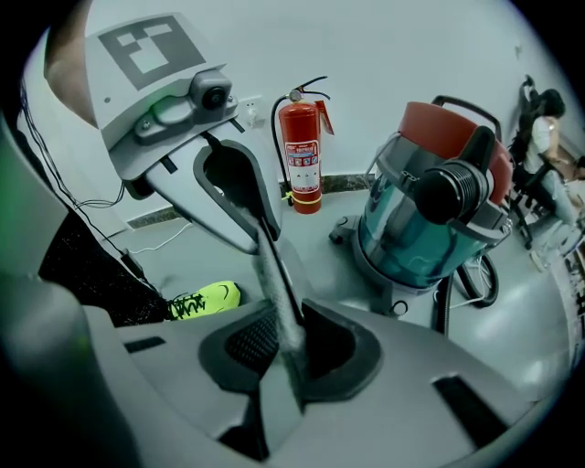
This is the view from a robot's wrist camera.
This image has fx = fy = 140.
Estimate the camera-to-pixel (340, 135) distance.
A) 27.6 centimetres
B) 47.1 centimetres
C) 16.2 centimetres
B) 47.1 centimetres

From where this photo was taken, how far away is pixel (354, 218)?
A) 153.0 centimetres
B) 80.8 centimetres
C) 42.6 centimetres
C) 42.6 centimetres

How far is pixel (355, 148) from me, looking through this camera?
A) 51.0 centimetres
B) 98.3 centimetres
A) 51.0 centimetres

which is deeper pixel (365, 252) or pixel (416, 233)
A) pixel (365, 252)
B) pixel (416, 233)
A) pixel (365, 252)

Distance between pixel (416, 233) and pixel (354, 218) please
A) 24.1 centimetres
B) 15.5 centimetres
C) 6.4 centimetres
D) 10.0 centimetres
A) 24.1 centimetres

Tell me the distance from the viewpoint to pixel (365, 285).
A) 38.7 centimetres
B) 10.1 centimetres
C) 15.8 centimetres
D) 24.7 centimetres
A) 38.7 centimetres

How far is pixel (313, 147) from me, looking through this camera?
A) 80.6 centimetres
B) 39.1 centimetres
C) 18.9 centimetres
B) 39.1 centimetres

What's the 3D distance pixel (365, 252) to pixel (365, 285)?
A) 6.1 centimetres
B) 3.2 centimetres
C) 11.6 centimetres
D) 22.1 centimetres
C) 11.6 centimetres

